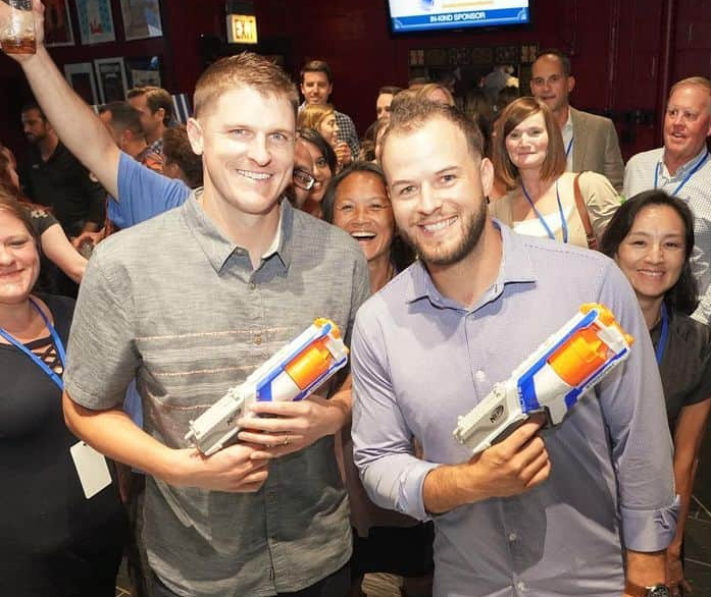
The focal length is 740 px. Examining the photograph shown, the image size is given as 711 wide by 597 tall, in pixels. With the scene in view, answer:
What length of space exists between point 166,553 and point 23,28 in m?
1.23

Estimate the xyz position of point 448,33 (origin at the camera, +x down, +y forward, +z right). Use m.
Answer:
(-2.39, 6.92, 0.83)

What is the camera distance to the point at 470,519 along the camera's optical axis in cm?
142

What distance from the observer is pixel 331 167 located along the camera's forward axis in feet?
10.5

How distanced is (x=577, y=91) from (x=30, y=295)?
5679mm

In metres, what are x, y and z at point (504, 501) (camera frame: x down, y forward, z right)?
(0.39, 1.39, 0.28)

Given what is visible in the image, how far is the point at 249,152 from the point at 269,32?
6.94 meters

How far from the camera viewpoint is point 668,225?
2.02 meters

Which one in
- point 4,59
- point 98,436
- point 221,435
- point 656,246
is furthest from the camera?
point 4,59

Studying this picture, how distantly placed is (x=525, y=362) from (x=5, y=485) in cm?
118

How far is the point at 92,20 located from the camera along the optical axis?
23.5 ft

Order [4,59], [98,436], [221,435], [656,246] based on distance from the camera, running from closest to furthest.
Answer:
[221,435] → [98,436] → [656,246] → [4,59]

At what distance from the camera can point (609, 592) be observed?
56.0 inches

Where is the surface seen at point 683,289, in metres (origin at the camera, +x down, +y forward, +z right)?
(-0.02, 2.06, 0.90)

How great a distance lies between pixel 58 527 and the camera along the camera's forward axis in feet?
5.36

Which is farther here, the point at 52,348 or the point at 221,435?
the point at 52,348

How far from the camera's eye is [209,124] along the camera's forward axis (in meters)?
1.42

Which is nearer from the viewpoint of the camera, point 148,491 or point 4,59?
point 148,491

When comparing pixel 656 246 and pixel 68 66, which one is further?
pixel 68 66

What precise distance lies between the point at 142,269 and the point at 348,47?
264 inches

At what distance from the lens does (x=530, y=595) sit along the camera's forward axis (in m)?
1.39

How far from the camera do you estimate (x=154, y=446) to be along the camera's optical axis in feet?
4.51

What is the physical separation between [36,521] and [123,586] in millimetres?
1541
